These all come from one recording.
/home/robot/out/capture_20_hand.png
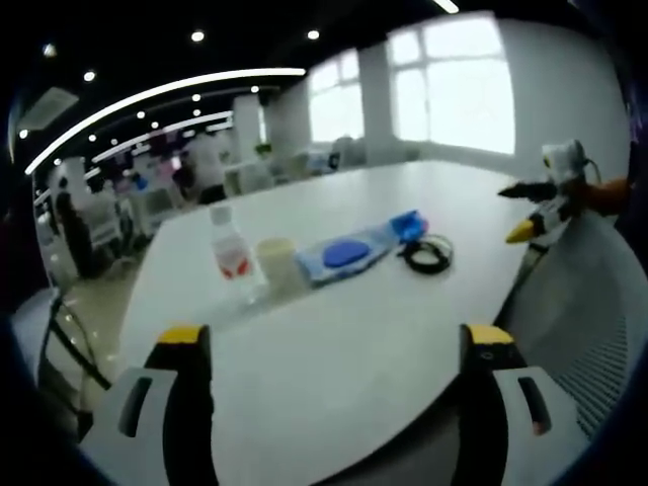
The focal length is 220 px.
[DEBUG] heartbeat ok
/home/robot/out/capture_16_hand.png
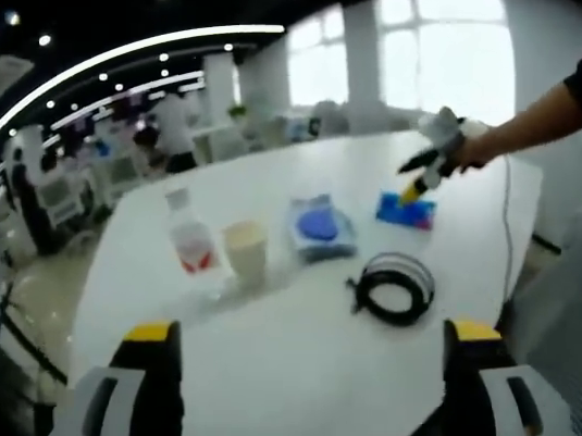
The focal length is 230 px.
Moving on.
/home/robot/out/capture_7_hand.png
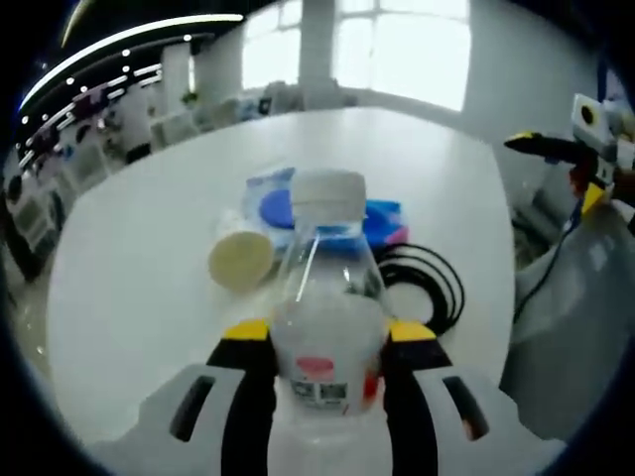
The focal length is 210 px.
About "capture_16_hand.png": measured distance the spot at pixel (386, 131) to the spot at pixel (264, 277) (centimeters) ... 185.0
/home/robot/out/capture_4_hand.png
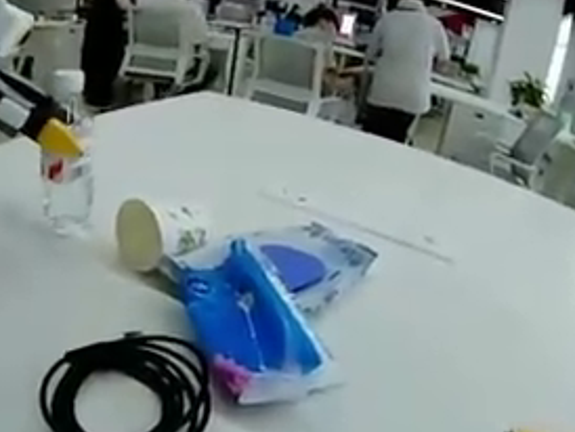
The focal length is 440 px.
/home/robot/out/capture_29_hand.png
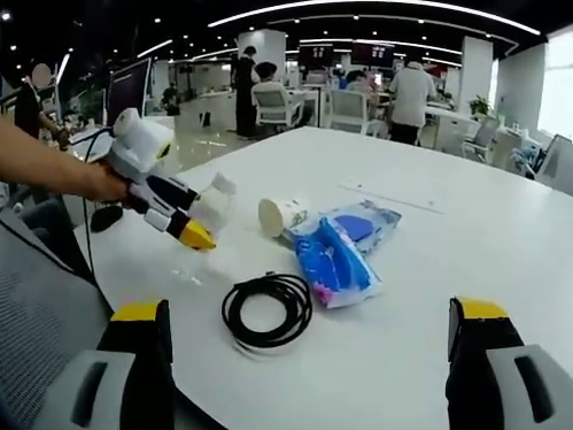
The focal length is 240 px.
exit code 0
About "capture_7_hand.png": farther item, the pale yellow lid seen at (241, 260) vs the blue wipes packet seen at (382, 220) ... blue wipes packet
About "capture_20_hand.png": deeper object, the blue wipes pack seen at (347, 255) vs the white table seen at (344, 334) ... blue wipes pack
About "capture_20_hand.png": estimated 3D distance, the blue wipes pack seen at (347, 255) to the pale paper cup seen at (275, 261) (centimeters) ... 16.4
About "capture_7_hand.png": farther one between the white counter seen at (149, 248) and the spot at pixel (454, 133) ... spot at pixel (454, 133)
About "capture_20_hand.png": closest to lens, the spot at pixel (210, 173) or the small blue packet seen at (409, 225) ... small blue packet seen at (409, 225)
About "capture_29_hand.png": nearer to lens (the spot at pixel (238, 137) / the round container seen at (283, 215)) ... round container seen at (283, 215)
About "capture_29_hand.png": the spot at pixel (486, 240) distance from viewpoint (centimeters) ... 39.4
